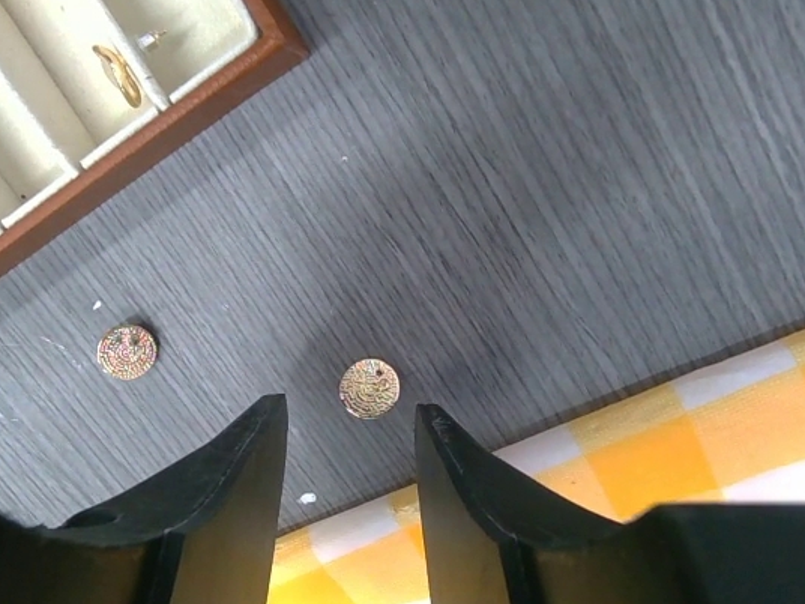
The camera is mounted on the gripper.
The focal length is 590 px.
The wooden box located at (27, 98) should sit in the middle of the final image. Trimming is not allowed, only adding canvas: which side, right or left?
left

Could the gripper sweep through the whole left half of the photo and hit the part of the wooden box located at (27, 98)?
yes

